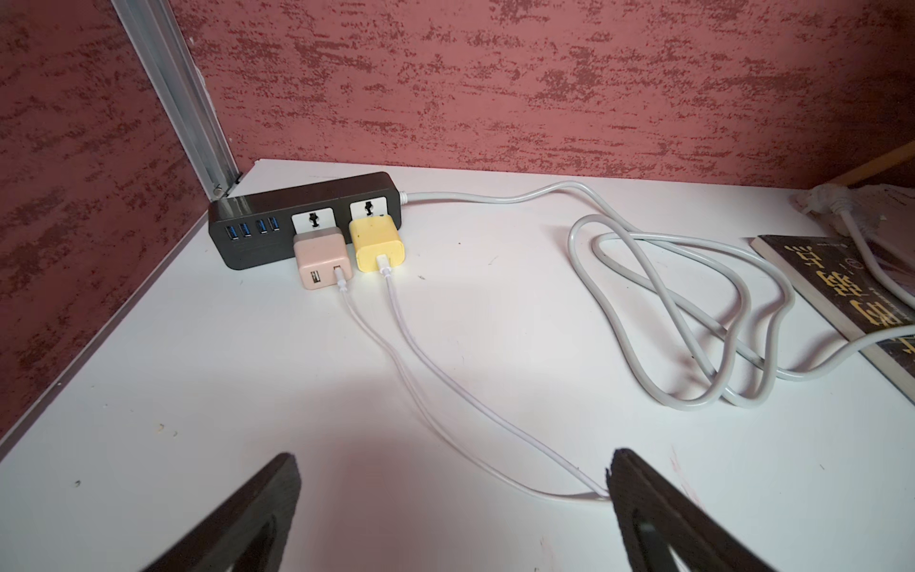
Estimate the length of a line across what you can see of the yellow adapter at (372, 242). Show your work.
Physical size ≈ 4.0 cm
Edges: (354, 247), (399, 237)
Apparent size = √((399 - 354)² + (247 - 237)²) = 46 px
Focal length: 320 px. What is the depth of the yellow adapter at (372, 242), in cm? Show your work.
Distance from the camera = focal length · physical size / apparent size = 320 · 4.0 / 46 = 27.8 cm
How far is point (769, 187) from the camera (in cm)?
45.9
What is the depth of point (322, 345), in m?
0.241
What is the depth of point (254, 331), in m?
0.247
